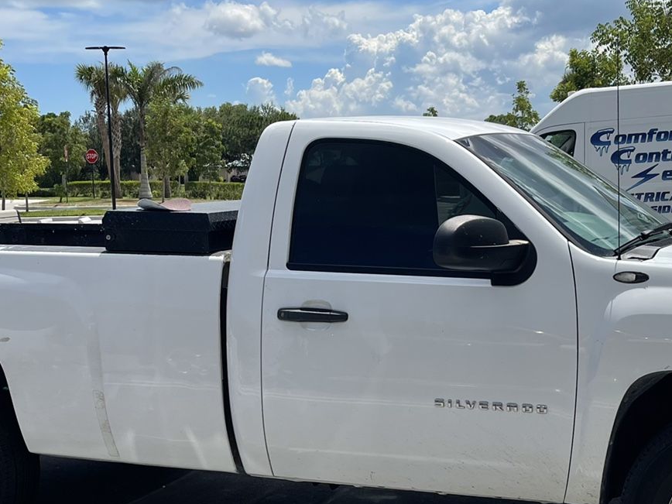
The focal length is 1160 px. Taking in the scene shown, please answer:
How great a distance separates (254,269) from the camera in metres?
4.74

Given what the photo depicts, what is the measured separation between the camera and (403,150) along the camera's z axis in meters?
4.70

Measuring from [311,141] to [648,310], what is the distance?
5.14ft

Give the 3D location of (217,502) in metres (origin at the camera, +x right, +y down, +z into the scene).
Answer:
(-0.62, 1.32, 6.08)

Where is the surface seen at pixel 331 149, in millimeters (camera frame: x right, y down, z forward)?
(-14, -416, 4803)

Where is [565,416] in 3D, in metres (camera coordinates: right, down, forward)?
(0.85, 0.61, 4.25)

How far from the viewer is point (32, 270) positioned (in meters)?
5.18

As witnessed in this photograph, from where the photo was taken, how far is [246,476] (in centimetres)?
632

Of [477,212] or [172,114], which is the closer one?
[477,212]

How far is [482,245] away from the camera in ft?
13.6

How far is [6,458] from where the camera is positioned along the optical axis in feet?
17.4

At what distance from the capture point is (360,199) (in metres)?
4.71

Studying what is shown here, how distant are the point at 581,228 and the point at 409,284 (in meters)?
0.71

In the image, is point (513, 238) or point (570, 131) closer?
point (513, 238)

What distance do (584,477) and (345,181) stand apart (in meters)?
1.51

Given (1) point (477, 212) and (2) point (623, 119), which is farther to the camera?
(2) point (623, 119)

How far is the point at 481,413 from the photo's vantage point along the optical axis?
4.37m

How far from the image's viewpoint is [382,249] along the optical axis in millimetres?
4619

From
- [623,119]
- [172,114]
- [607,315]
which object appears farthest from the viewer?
[172,114]

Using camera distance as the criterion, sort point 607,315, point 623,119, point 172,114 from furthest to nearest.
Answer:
1. point 172,114
2. point 623,119
3. point 607,315

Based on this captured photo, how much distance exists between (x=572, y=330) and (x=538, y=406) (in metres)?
0.32

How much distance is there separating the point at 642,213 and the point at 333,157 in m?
1.49

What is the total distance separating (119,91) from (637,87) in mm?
52049
